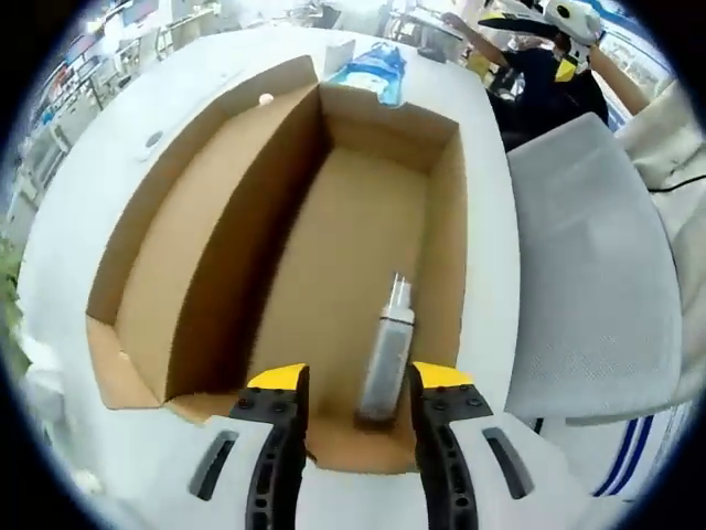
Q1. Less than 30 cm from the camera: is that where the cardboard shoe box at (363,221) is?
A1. yes

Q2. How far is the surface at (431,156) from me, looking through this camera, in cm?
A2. 24.4 cm

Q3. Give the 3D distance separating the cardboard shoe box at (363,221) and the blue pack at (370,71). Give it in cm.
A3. 30.7 cm

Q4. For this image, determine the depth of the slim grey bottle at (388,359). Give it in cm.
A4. 16.4 cm

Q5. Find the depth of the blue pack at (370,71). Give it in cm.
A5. 31.0 cm

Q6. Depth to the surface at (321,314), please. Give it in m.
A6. 0.194 m

